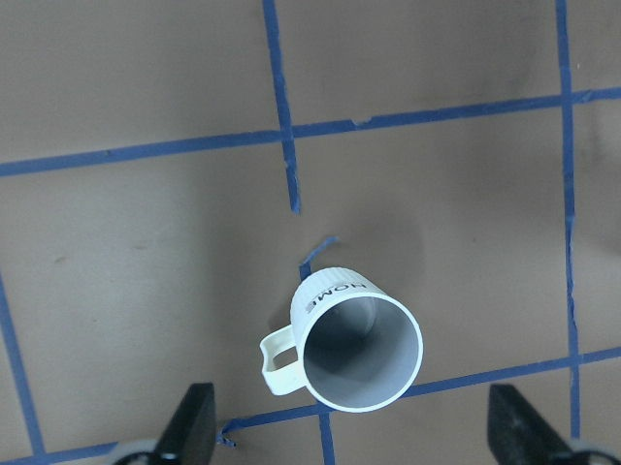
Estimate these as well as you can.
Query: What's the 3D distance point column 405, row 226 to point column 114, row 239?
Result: Approx. 9.4 in.
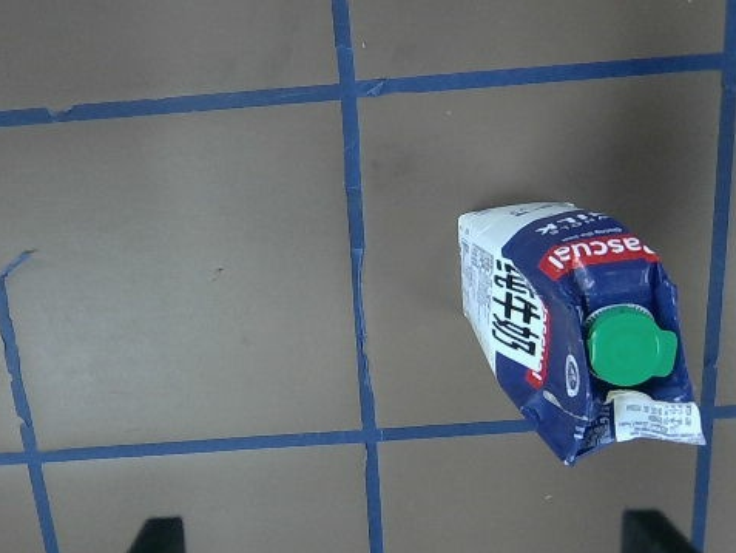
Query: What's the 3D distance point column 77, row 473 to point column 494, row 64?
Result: Approx. 16.0 in.
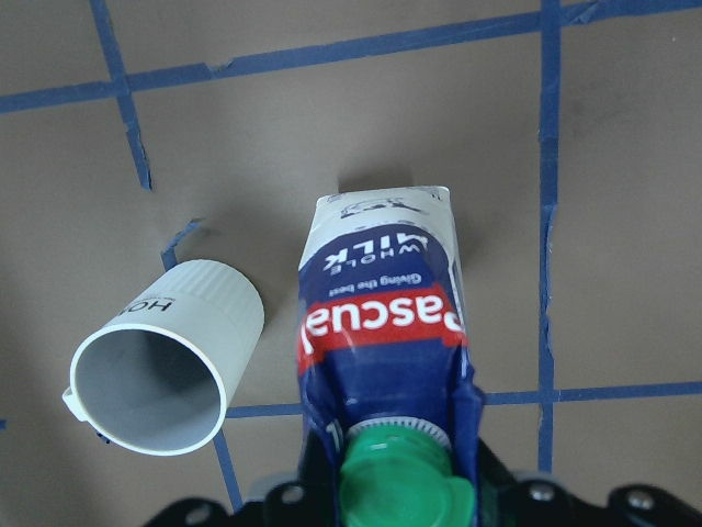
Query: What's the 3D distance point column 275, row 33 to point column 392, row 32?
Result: Approx. 2.5 in.
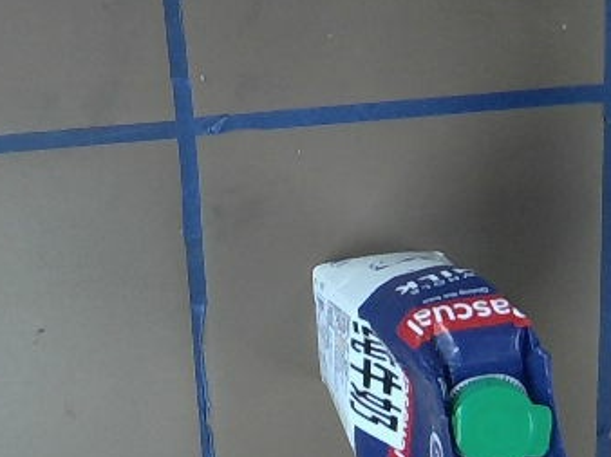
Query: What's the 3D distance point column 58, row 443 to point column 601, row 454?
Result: Approx. 12.9 in.
